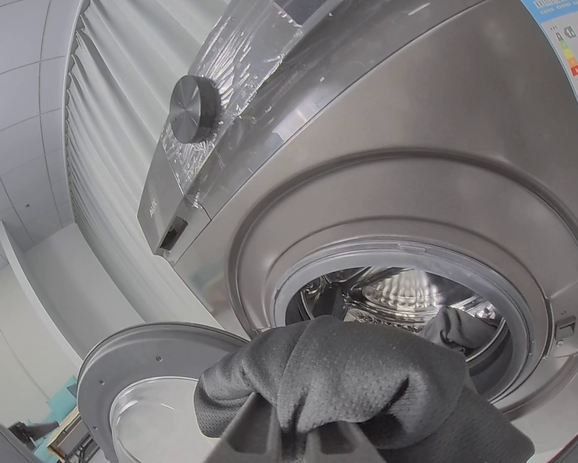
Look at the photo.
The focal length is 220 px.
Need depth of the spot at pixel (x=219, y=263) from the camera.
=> 28.2 centimeters.
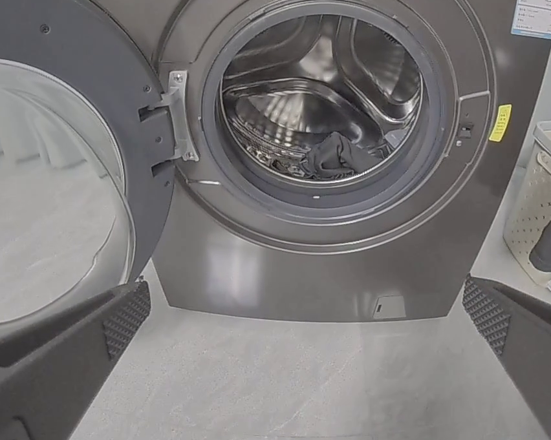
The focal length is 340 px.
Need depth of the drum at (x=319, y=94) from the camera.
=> 67.0 centimeters.
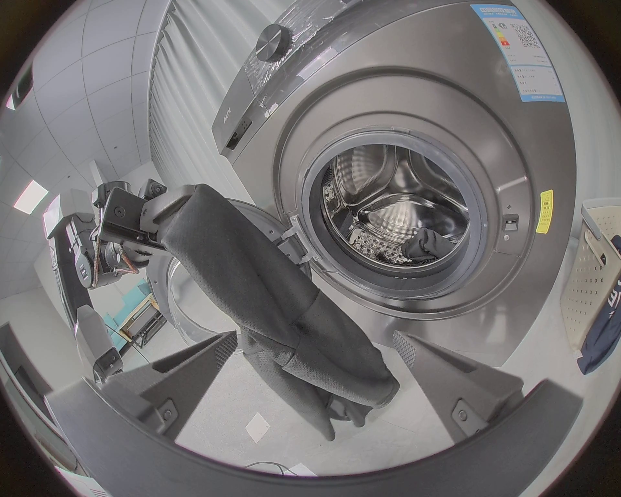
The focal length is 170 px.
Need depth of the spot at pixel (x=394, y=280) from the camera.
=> 36.8 centimeters.
